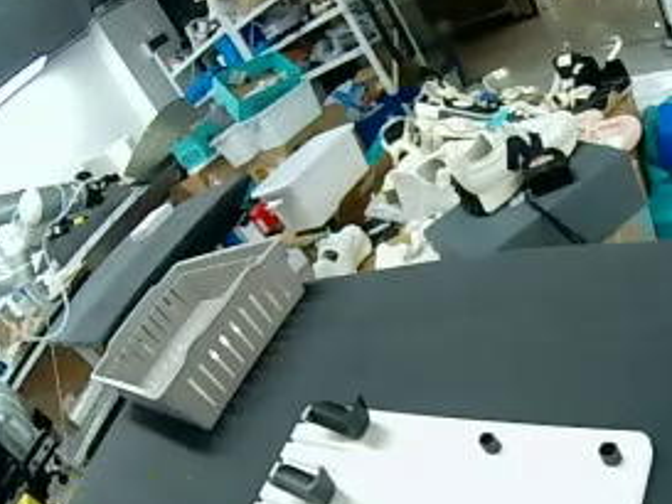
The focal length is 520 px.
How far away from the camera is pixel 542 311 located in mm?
379

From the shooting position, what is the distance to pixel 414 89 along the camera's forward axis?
366.0 cm

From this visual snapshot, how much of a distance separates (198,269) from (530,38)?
4.180 m

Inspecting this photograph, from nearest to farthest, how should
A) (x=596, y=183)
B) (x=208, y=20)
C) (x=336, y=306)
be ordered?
(x=336, y=306)
(x=596, y=183)
(x=208, y=20)

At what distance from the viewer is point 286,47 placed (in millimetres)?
4069

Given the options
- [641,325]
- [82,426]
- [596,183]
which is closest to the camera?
[641,325]

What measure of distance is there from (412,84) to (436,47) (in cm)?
43.5

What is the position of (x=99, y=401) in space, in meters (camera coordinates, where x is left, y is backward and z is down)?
(1.650, -3.151, 0.877)

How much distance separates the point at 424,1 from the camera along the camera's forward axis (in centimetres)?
367.2

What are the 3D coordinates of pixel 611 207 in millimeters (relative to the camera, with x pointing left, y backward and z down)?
(-432, -747, -84)

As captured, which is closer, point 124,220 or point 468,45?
point 124,220

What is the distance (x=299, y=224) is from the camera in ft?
6.441

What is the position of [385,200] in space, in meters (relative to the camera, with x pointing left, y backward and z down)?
(-0.119, -1.296, -0.128)

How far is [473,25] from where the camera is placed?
496.6 centimetres

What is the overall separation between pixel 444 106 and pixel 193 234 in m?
0.792

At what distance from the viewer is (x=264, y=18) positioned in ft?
13.599

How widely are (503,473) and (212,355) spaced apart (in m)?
0.376

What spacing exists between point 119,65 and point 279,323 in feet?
16.571

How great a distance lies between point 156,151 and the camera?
4197mm

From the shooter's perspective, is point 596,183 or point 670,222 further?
point 670,222

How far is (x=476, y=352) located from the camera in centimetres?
38.8

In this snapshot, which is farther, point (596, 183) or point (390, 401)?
point (596, 183)

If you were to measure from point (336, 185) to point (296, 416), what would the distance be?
1.541 meters
